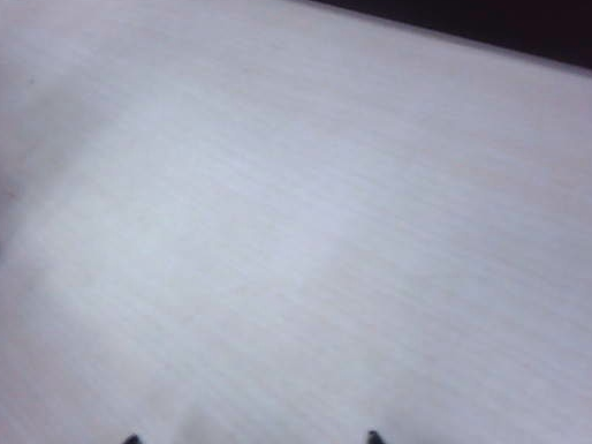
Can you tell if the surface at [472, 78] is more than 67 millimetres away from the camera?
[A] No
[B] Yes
B
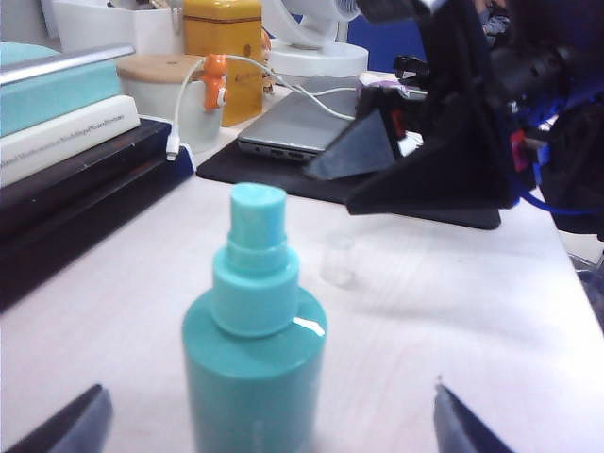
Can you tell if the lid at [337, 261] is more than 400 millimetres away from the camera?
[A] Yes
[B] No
B
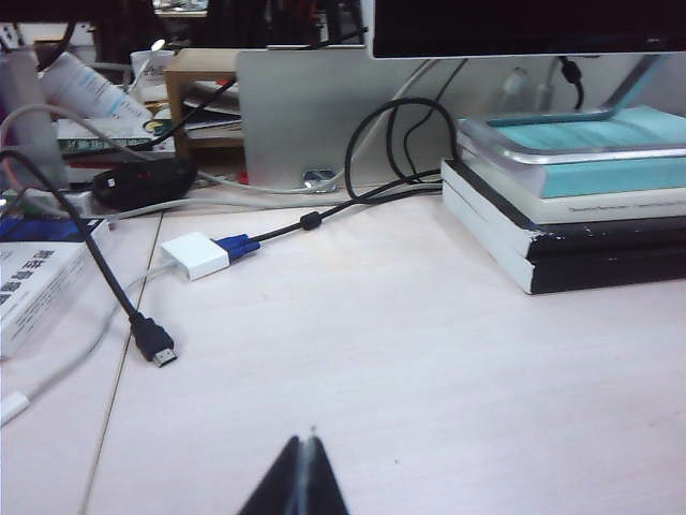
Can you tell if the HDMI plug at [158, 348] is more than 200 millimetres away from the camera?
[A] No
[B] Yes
B
